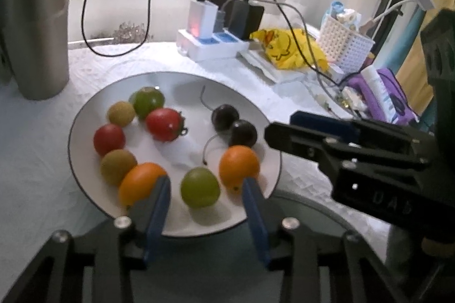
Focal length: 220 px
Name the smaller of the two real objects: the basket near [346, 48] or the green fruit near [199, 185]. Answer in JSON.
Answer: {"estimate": "green fruit"}
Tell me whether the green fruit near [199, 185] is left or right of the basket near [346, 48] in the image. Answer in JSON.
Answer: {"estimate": "left"}
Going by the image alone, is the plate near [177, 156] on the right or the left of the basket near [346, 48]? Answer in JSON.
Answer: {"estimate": "left"}
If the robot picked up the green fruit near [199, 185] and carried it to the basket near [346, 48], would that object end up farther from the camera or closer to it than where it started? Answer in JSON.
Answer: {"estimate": "farther"}
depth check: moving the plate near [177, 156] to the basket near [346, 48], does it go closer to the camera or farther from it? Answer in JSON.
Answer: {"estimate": "farther"}
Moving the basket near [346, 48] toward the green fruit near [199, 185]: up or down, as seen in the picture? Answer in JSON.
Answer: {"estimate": "down"}
